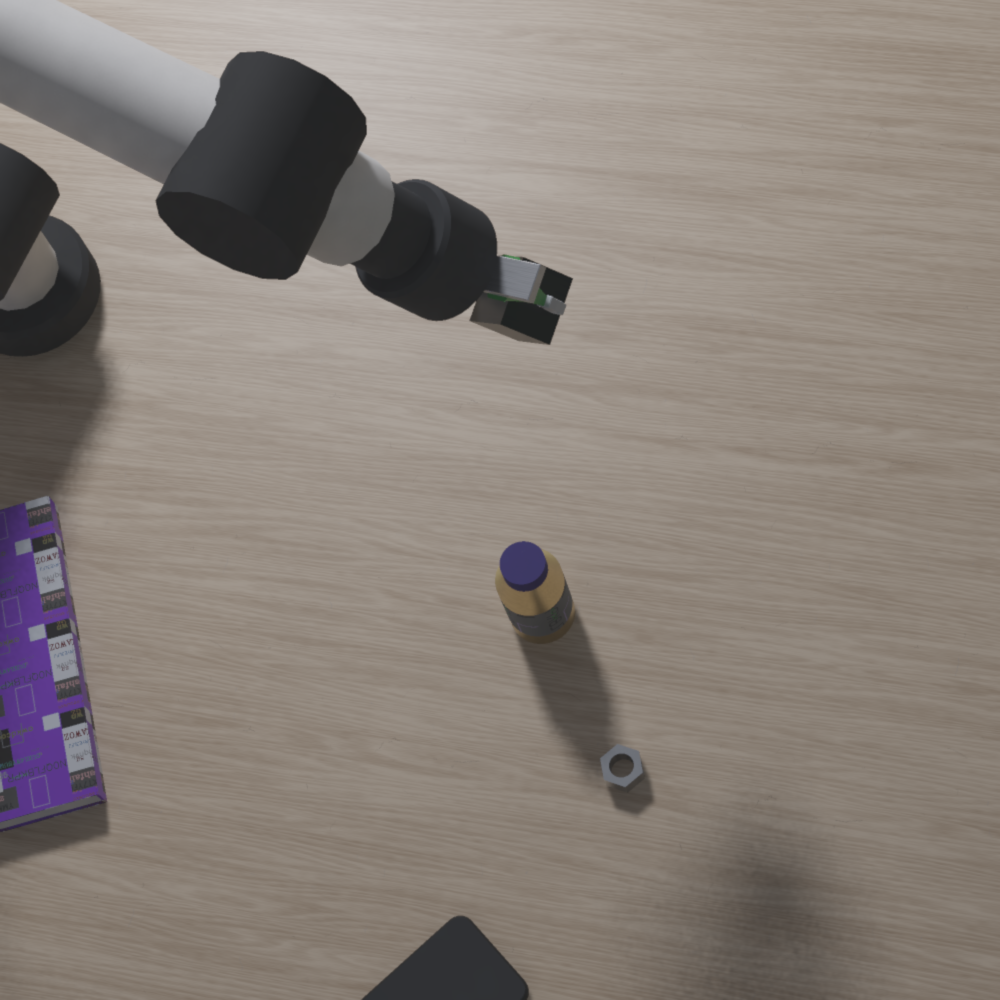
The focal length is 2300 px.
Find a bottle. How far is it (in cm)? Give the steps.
Position in the image: (534, 593)
Endpoints: (503, 604), (565, 579)
Size in the image = sqrt((565 - 503)^2 + (604 - 579)^2) = 67 px
Real size: about 4.4 cm
Depth = focal length * real size / size in the image = 2300 * 4.4 / 67 = 151.0 cm
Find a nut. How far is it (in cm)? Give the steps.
Position in the image: (622, 755)
Endpoints: (617, 744), (627, 792)
Size in the image = sqrt((627 - 617)^2 + (792 - 744)^2) = 49 px
Real size: about 3.2 cm
Depth = focal length * real size / size in the image = 2300 * 3.2 / 49 = 150.2 cm
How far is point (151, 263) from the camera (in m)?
1.72
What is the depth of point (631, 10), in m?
1.74
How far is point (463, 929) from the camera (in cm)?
147.1
